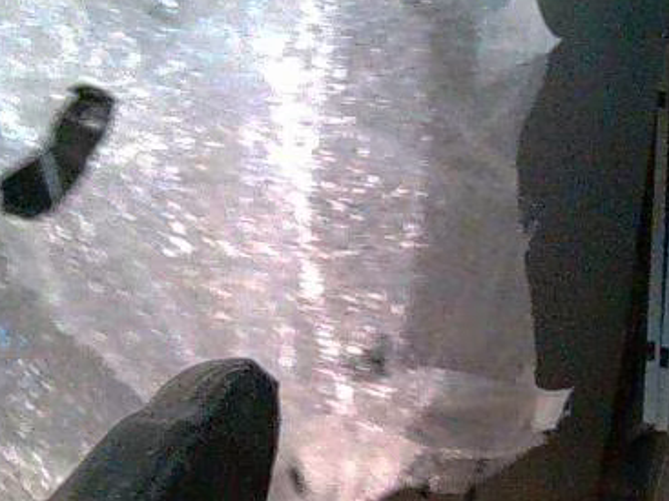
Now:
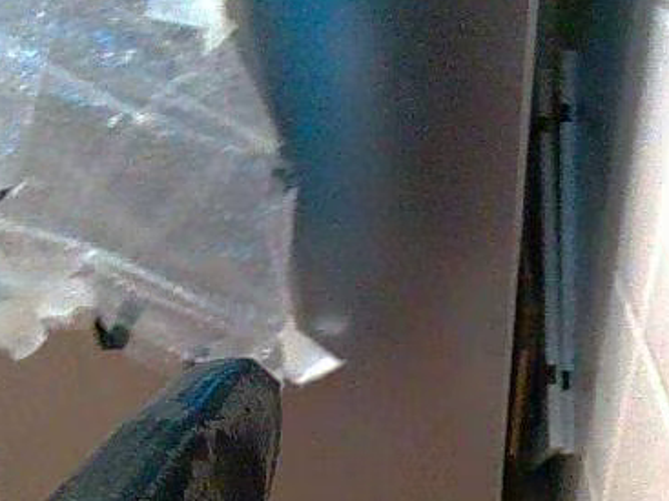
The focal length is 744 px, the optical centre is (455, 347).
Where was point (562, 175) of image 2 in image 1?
out of view
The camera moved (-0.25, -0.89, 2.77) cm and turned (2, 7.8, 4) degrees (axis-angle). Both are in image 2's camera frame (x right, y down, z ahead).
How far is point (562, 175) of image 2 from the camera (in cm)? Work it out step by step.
Same point in image 1: out of view, so can't triangulate
Depth: about 82.4 cm
